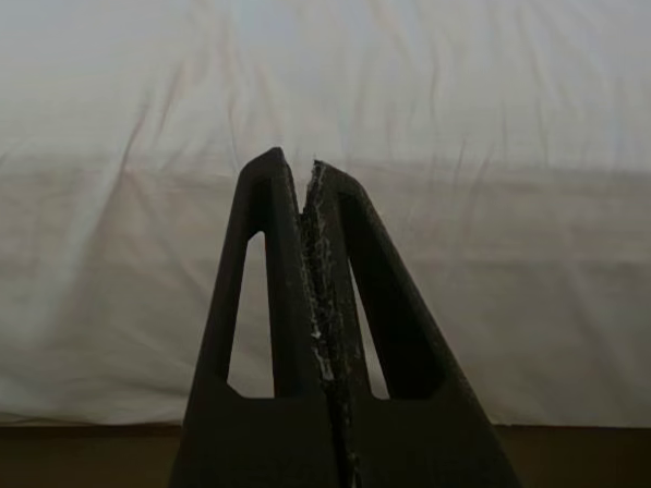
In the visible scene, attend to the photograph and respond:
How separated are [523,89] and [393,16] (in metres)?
0.094

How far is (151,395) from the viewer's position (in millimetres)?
472

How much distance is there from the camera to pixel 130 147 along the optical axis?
38.0cm

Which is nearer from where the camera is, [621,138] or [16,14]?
[621,138]

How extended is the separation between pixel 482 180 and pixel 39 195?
247 mm

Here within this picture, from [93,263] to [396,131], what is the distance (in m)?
0.189

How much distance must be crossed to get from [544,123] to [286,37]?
0.158m

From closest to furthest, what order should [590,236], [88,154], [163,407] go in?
[88,154] → [590,236] → [163,407]

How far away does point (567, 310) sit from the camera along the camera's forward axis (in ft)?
1.458

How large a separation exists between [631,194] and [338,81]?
17.4cm

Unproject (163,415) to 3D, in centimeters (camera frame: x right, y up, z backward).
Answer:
(-11.5, -12.0, -49.0)

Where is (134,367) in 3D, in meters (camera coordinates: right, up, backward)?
(-0.125, -0.080, -0.452)

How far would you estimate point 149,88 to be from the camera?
0.396 m

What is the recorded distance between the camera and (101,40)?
1.382ft

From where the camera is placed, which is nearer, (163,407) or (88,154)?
(88,154)

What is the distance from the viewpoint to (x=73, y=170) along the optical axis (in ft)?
1.242

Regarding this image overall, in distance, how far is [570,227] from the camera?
1.345 ft

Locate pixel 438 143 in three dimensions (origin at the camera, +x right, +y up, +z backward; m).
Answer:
(0.061, 0.056, -0.389)

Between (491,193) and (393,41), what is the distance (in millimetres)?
108

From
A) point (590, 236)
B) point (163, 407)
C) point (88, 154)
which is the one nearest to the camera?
point (88, 154)

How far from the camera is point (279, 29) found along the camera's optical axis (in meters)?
0.428

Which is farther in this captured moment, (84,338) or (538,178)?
(84,338)

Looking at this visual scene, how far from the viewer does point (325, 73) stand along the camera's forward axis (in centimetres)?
40.6
